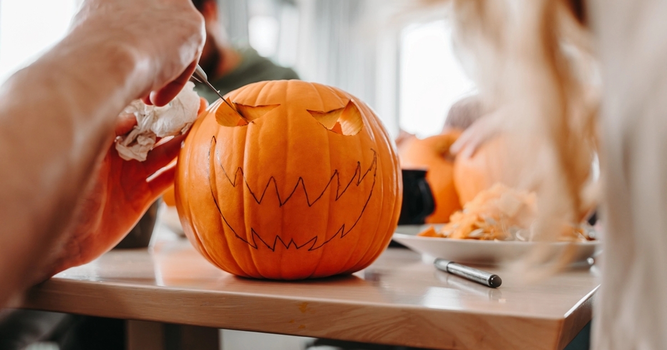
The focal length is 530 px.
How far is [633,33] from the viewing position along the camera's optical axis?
1.18ft

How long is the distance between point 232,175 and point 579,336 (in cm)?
97

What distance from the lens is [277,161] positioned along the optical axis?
63 cm

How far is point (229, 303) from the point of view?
0.55 metres

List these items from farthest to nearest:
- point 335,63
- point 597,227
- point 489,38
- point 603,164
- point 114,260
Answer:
point 335,63 → point 597,227 → point 114,260 → point 489,38 → point 603,164

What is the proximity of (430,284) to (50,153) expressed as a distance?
0.43 metres

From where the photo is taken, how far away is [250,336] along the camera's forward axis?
3.84 ft

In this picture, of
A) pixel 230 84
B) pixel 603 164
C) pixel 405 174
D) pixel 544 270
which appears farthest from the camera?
pixel 230 84

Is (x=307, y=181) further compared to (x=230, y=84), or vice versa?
(x=230, y=84)

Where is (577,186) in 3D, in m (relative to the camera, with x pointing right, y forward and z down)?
(0.21, 0.46, 0.01)

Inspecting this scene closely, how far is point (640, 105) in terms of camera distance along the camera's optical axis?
0.36m

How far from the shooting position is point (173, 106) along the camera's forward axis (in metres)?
0.73

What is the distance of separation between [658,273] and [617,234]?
37 millimetres

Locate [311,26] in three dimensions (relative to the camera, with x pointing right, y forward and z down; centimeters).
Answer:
(-20, 476, -133)

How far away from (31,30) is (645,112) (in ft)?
8.36

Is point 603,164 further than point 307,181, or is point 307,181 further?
point 307,181

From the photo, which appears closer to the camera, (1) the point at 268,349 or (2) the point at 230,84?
(1) the point at 268,349

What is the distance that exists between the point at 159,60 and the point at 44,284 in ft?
1.06

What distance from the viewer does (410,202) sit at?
1.06 m

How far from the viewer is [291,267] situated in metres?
0.65

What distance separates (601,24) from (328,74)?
4.59m

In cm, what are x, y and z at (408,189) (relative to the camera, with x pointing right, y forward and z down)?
(15, 104, 3)

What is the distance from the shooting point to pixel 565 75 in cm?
46
